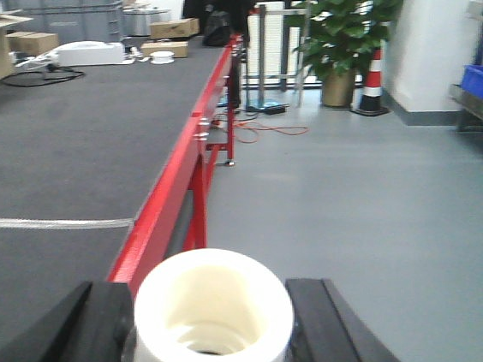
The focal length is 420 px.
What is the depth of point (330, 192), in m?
2.44
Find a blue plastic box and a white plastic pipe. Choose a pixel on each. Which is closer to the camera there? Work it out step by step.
Blue plastic box: pixel (472, 80), depth: about 277.2 cm
White plastic pipe: pixel (210, 301), depth: about 11.6 cm
Compare the depths: 11.6 < 277.2
Closer: white plastic pipe
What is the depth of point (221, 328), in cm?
11.6
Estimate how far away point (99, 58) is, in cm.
220.2
